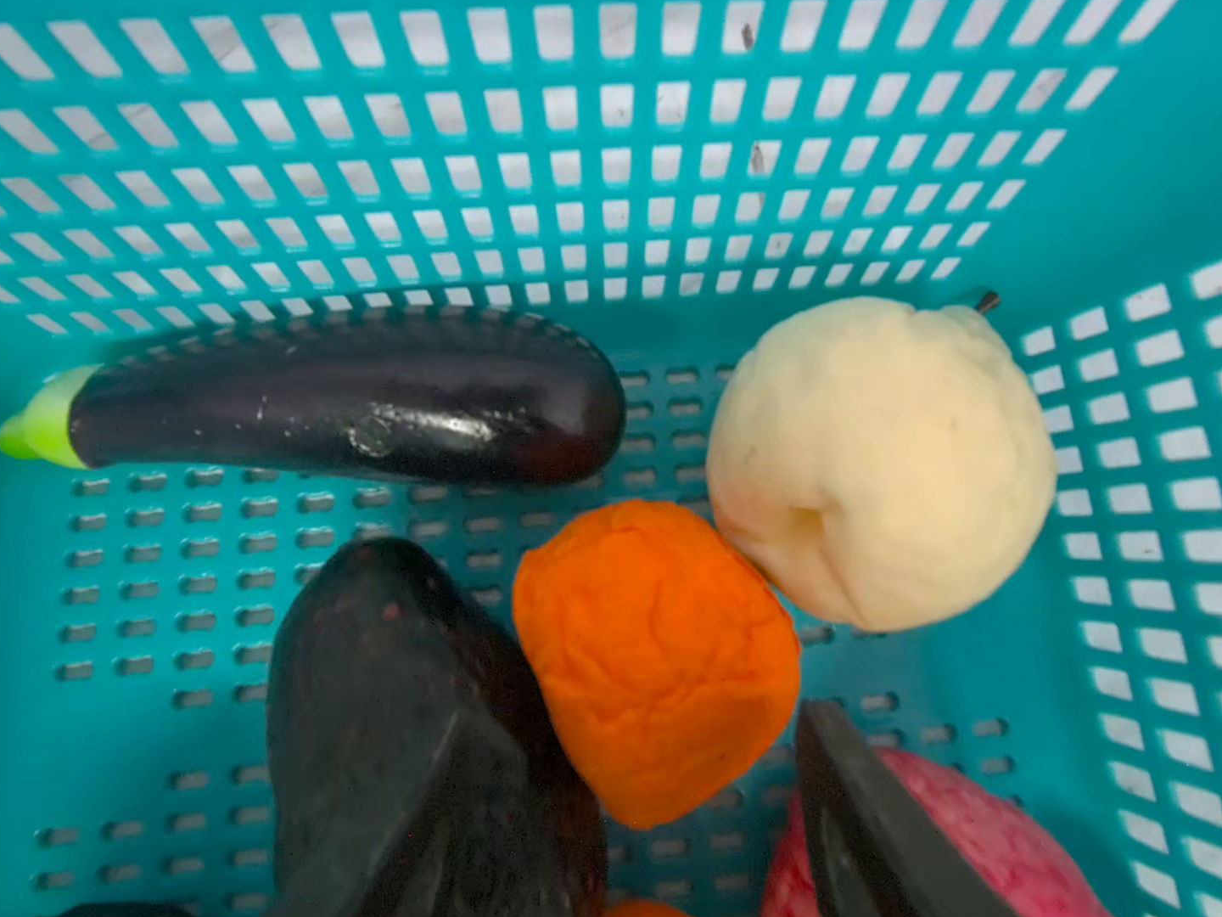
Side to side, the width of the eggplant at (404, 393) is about 3.3 centimeters.
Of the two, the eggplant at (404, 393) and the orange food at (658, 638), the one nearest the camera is the orange food.
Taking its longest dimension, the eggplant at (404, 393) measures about 14.1 centimeters.
